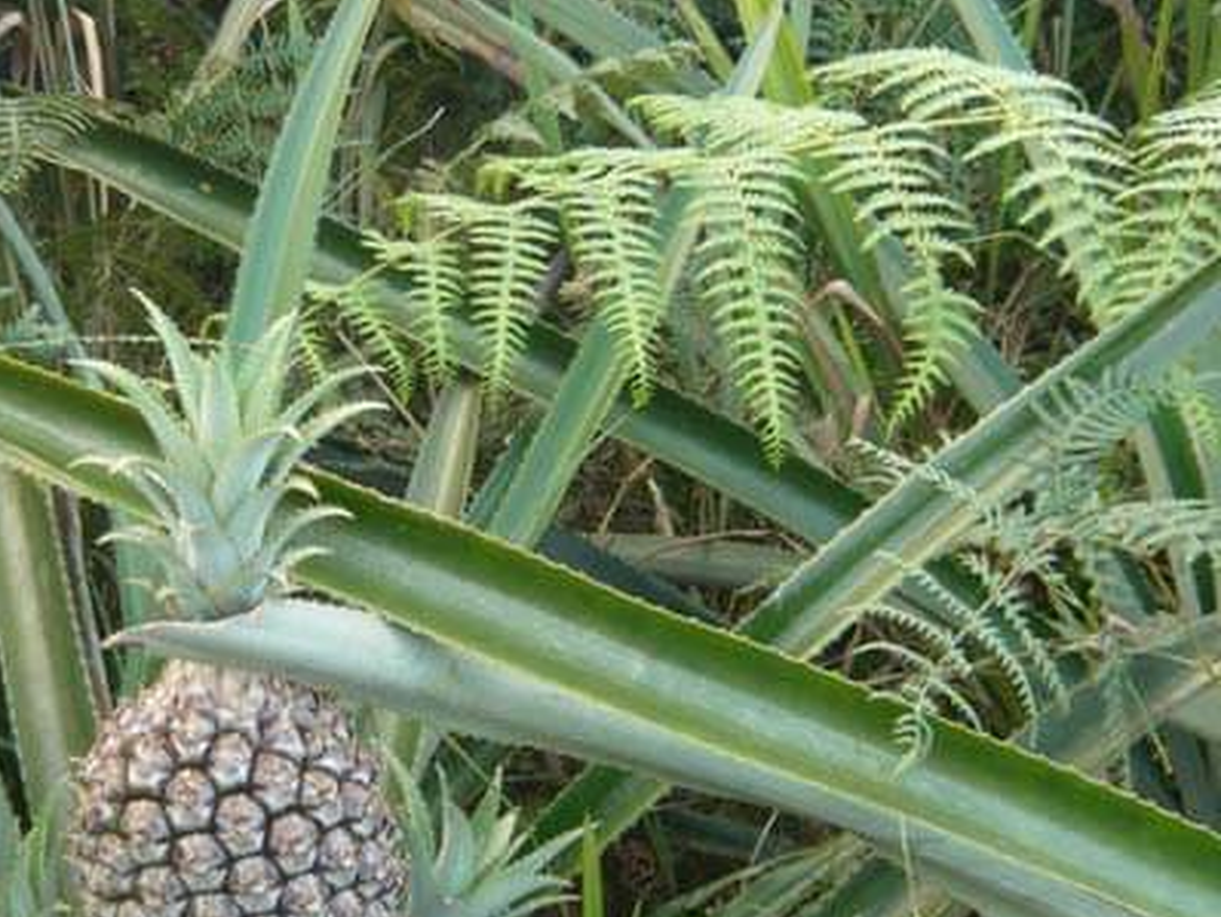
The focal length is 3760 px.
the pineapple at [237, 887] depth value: 120.1 cm
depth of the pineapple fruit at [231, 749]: 119.7 cm
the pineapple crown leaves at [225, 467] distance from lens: 115.2 cm
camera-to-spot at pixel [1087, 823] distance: 112.9 cm
